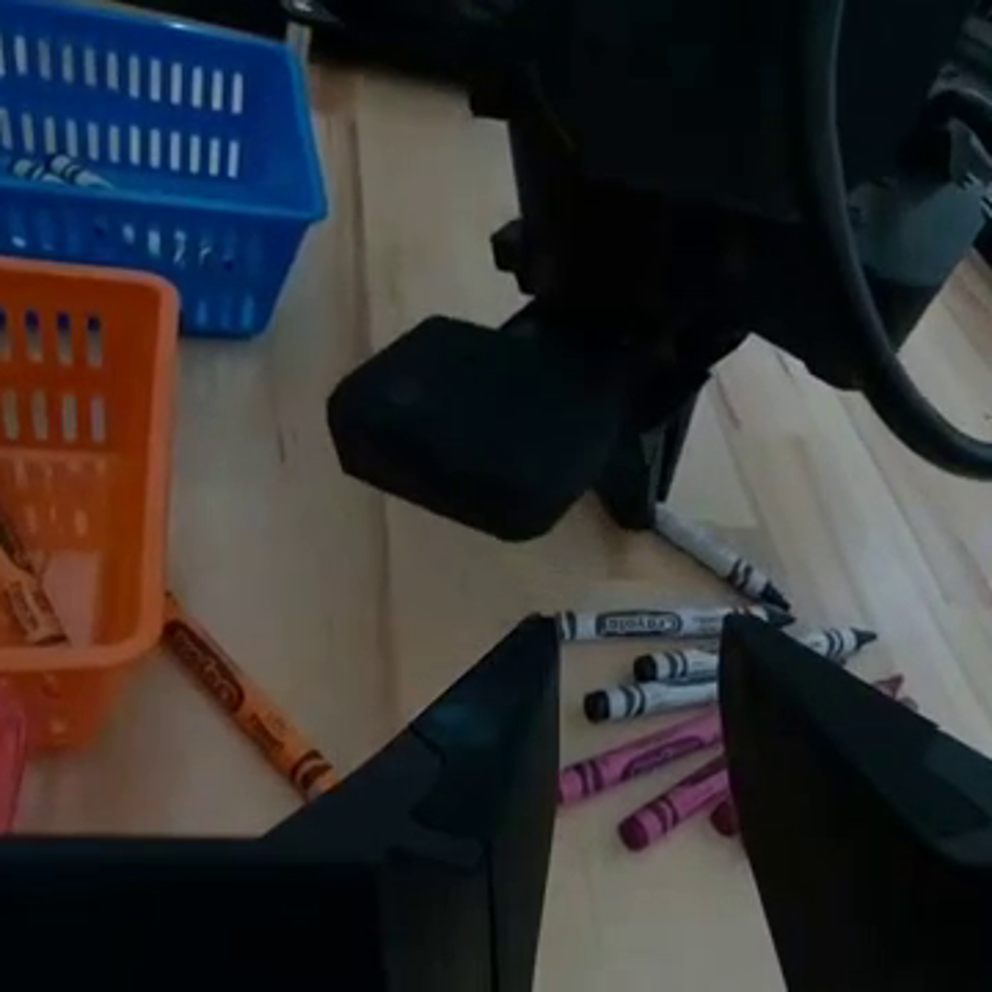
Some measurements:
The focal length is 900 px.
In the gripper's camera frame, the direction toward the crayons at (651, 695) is down.
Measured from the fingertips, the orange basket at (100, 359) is 19 cm away.
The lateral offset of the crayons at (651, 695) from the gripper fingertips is 2 cm right.
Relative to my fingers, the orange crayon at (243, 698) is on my left.
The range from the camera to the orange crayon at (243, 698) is 21 cm.
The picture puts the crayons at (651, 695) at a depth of 25 cm.
